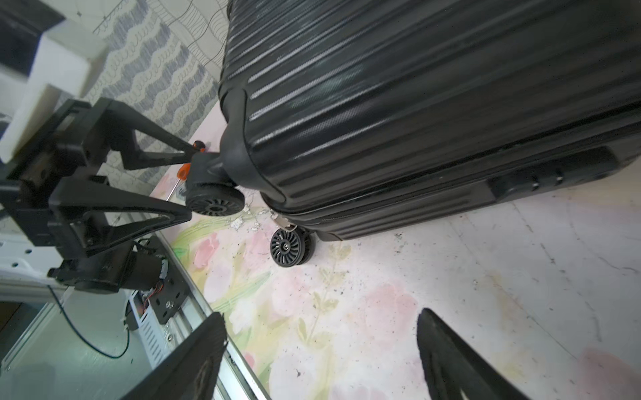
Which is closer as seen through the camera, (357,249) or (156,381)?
(156,381)

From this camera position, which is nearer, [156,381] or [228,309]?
[156,381]

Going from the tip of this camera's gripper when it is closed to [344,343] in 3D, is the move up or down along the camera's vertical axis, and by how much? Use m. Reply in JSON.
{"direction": "down", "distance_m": 0.116}

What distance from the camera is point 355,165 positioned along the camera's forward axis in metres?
0.149

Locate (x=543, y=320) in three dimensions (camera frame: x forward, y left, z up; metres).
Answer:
(0.211, -0.212, -0.109)

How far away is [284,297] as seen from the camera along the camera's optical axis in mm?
330

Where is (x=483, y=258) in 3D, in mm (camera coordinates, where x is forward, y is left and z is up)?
(248, -184, -64)

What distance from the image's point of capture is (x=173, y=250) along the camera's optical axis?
0.478 meters

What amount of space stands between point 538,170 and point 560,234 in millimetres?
114

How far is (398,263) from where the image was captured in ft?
0.926

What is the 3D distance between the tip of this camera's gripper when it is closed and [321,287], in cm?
22.7

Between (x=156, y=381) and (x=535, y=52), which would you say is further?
(x=535, y=52)

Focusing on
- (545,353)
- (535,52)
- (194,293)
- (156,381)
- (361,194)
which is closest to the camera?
(156,381)

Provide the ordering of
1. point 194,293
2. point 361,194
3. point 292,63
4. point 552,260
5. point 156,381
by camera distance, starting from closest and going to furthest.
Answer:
point 156,381, point 292,63, point 361,194, point 552,260, point 194,293

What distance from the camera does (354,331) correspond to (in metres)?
0.274

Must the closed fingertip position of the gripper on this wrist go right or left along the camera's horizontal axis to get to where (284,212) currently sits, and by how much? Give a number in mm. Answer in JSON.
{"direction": "left", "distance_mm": 31}

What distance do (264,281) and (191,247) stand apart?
203mm

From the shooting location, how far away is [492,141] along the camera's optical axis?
13.8 centimetres

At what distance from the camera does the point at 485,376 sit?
0.205 feet

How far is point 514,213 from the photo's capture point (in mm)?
251

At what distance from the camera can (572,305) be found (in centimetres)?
20.7

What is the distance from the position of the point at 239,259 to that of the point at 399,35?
14.78 inches

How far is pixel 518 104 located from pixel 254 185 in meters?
0.165

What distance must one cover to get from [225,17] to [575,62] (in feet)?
2.637

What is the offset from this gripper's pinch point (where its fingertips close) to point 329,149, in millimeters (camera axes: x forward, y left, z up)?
(45, -7, 78)

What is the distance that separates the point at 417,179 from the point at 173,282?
46.5cm

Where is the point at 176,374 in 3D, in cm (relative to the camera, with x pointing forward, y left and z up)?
(6.8, 4.3, -5.0)
